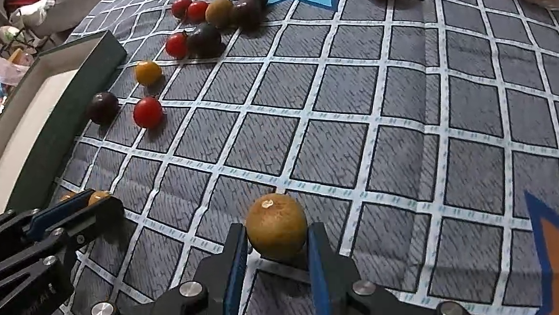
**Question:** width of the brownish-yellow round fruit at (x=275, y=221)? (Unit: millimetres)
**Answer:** 25 mm

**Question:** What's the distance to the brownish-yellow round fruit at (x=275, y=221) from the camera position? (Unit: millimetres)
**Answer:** 111 mm

